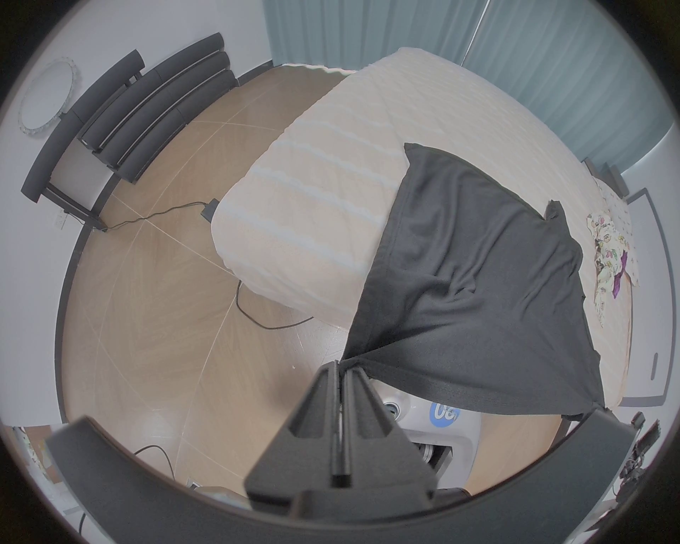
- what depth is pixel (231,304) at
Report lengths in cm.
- 63.4 cm
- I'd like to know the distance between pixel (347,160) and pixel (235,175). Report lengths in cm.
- 78.3 cm
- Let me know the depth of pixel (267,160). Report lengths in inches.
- 10.6 in
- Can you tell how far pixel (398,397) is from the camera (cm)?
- 34.8 cm
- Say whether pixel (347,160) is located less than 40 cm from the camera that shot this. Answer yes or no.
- Yes
